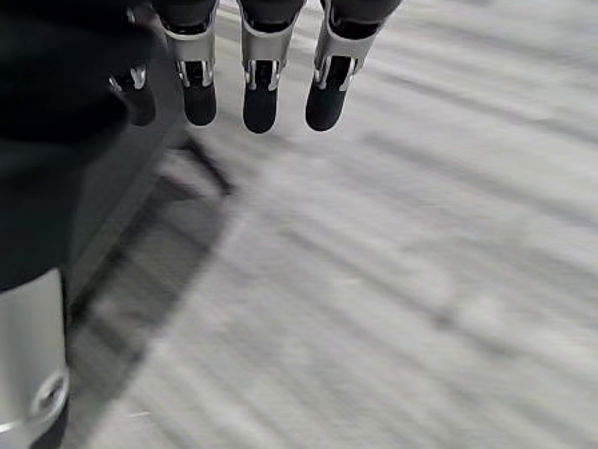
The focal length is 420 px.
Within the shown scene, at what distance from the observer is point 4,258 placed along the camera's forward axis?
0.203 ft

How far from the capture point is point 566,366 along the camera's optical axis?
57.6 centimetres

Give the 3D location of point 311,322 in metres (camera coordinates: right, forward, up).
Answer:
(0.017, 0.633, -0.143)

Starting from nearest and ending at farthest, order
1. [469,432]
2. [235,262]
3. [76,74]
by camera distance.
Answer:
[76,74]
[469,432]
[235,262]

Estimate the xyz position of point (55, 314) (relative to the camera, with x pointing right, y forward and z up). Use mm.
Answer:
(-47, 76, -18)

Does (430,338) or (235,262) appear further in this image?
(235,262)

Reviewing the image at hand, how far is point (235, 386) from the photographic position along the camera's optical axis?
0.615 metres

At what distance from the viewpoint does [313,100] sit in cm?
16.1

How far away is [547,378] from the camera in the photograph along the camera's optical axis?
0.574 meters

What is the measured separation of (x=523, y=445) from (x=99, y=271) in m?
0.660

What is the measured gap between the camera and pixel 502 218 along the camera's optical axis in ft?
2.137

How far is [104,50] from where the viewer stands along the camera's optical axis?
5.8 cm

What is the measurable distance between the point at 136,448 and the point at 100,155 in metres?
0.669

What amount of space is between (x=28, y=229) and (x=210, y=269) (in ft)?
2.081

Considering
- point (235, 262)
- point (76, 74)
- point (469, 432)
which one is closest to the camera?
point (76, 74)

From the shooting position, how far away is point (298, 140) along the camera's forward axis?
29.49 inches

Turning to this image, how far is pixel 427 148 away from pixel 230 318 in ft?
1.338

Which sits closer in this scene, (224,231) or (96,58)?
(96,58)

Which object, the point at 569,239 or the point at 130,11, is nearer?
the point at 130,11

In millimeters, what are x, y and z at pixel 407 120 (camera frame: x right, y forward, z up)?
(174, 731, 170)

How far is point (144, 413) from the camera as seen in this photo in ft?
2.032

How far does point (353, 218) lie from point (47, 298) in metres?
0.624

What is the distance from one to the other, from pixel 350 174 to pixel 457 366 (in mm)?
313
